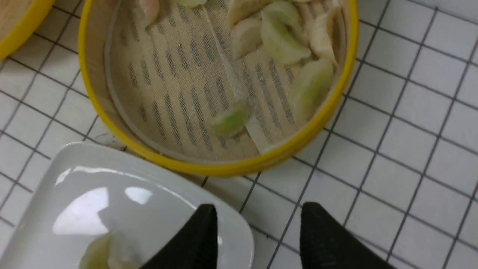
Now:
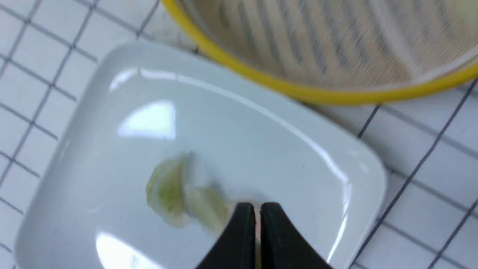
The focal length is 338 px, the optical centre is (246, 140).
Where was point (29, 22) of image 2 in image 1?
[3, 132]
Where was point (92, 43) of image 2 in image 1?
[49, 146]
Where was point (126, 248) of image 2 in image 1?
out of view
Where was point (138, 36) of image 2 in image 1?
[84, 140]
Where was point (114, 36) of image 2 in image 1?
[67, 138]
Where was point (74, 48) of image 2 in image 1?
[36, 151]
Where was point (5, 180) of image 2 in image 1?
out of view
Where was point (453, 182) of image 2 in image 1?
hidden
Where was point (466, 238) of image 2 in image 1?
out of view
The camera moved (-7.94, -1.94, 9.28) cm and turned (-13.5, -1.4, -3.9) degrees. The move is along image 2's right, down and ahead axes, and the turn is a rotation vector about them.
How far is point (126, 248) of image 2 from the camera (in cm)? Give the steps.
In image 1: out of view, so can't triangulate
Depth by eye ≈ 28.2 cm
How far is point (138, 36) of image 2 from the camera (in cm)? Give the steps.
In image 1: (84, 140)
Lens distortion: small
With the camera's turn undone = (84, 140) rotated by (13.5, 1.4, 3.9) degrees = (92, 48)
Shift in x = 92 - 138 = -46 px
Pixels from centre = 92 - 246 = -154 px
Depth = (focal length * move right - pixels from centre * move ahead) / shift = (338 * (-7.94) - (-154) * 9.28) / (-46) = (-2683.72 - (-1429.12)) / (-46) = -1254.6 / (-46) = 27.3 cm
